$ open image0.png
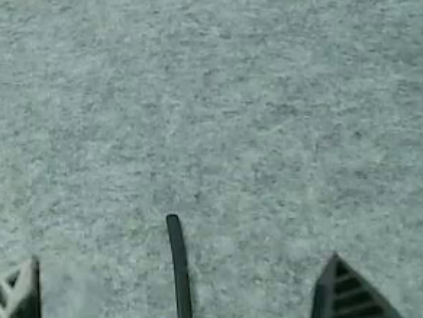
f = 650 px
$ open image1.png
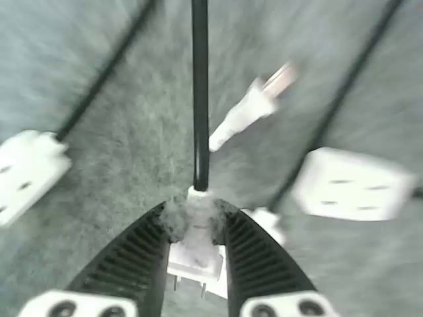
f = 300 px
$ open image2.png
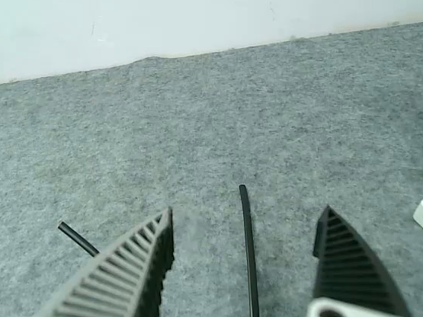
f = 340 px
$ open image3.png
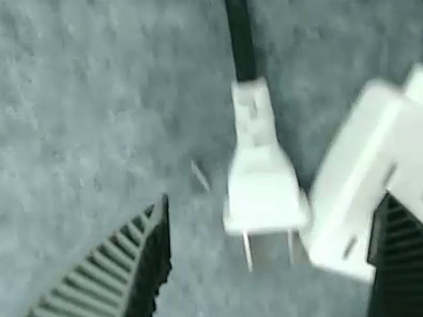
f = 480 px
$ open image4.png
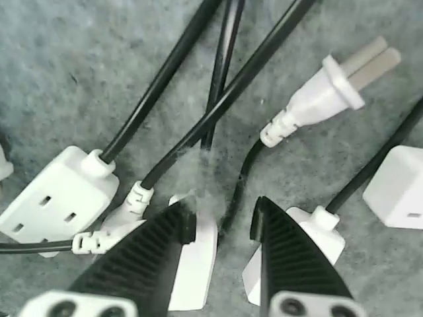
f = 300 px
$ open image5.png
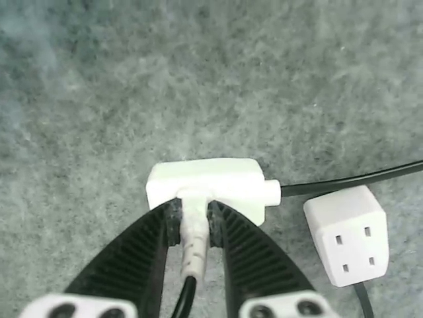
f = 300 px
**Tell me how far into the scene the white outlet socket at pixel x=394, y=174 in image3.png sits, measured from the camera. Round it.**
About 12 cm.

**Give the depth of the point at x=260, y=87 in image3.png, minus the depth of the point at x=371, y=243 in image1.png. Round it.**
-5 cm.

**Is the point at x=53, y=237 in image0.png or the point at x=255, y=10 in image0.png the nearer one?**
The point at x=53, y=237 in image0.png.

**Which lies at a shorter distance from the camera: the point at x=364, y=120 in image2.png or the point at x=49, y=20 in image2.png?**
The point at x=364, y=120 in image2.png.

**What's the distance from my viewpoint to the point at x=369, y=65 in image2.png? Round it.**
About 38 cm.

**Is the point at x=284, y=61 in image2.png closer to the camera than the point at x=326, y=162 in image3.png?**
No.

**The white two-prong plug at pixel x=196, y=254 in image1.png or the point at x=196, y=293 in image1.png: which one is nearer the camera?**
The white two-prong plug at pixel x=196, y=254 in image1.png.

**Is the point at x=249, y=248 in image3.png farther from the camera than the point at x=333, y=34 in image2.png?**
No.

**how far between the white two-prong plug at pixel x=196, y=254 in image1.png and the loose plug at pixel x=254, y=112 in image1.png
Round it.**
About 7 cm.

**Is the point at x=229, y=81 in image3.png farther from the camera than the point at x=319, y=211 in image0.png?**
No.

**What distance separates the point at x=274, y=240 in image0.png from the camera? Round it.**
About 27 cm.

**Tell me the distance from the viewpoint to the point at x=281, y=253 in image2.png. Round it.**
About 23 cm.

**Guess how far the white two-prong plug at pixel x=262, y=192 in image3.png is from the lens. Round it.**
About 13 cm.

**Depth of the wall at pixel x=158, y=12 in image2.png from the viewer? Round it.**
About 42 cm.

